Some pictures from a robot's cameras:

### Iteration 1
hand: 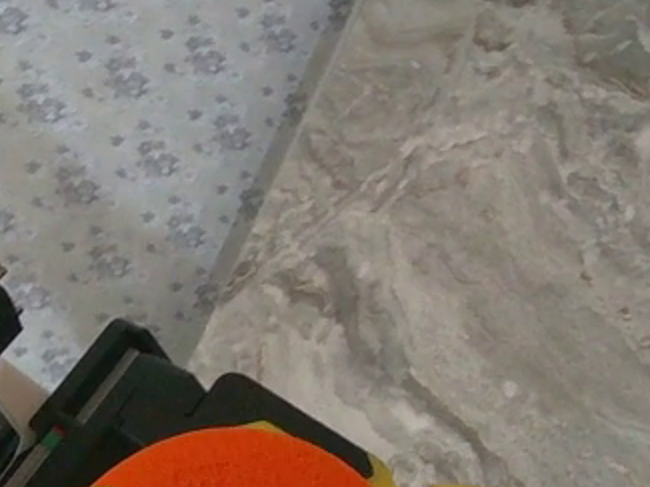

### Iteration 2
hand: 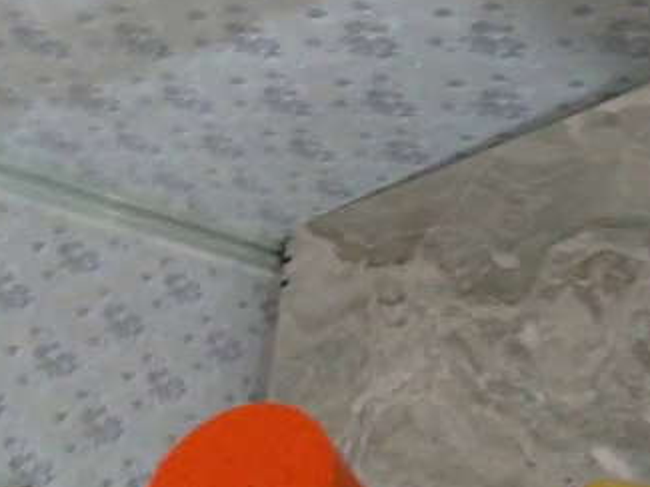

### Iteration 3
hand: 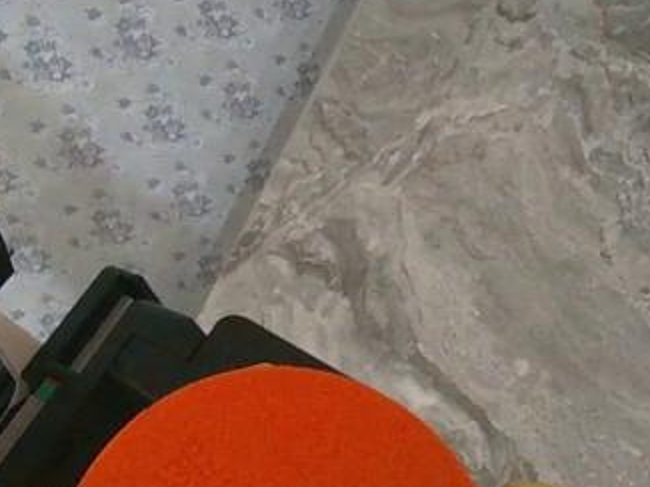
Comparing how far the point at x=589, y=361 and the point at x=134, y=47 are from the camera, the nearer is the point at x=589, y=361.
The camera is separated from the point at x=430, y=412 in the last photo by 52 centimetres.
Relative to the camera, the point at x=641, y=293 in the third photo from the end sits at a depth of 45 centimetres.
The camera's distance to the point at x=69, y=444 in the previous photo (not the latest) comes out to 81 centimetres.
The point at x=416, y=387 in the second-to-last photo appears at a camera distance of 67 centimetres.
